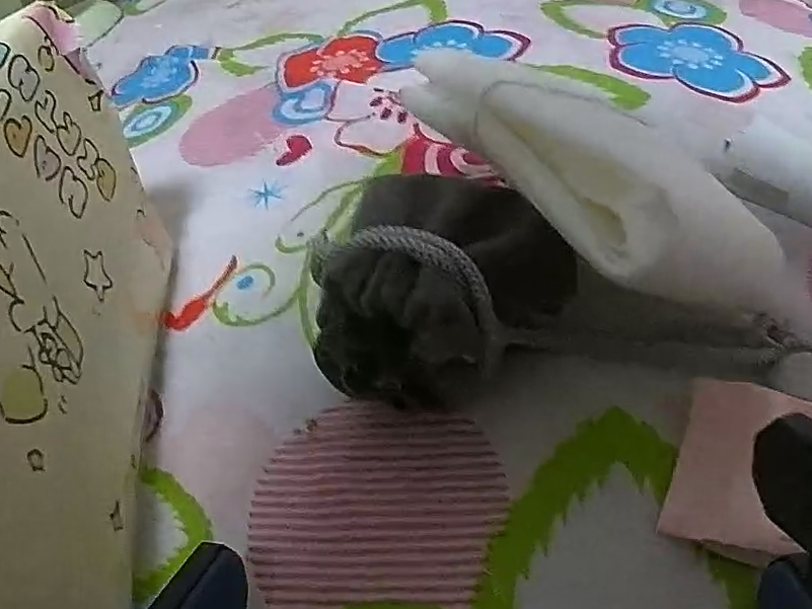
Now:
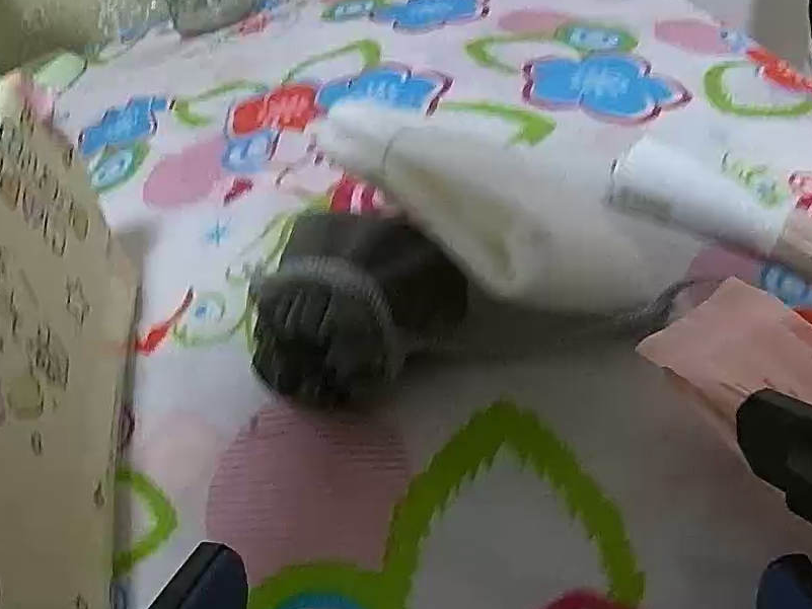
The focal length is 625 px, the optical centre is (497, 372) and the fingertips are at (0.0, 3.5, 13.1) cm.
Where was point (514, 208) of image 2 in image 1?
[630, 175]
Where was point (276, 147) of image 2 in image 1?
[334, 101]
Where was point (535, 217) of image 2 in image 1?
[654, 187]
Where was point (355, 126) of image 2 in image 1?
[441, 72]
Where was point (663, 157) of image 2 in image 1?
[776, 139]
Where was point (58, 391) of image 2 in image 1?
[67, 389]
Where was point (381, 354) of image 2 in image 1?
[478, 343]
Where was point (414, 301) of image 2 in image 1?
[512, 283]
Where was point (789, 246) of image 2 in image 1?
out of view
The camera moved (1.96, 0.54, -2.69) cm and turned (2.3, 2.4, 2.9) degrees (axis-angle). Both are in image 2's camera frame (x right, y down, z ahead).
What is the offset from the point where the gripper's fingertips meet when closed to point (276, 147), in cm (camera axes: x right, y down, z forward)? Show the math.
In image 1: (334, 101)
Lens distortion: too large to triangulate
Depth by eye: about 26.6 cm
Right of the camera: about -10.4 cm
Down from the camera: about -10.5 cm
Offset = (right, down, depth) - fingertips = (-10.4, -10.5, 26.6) - (0.0, 3.5, 13.1) = (-10.4, -14.0, 13.5) cm
Would the fingertips close on that exact spot? no
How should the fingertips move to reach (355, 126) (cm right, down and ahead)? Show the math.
In image 1: (441, 72)
Lens distortion: too large to triangulate
Depth by eye: about 15.8 cm
Right of the camera: about -3.9 cm
Down from the camera: about -6.7 cm
Offset = (right, down, depth) - fingertips = (-3.9, -6.7, 15.8) - (0.0, 3.5, 13.1) = (-3.9, -10.2, 2.7) cm
Would the fingertips close on that exact spot? no
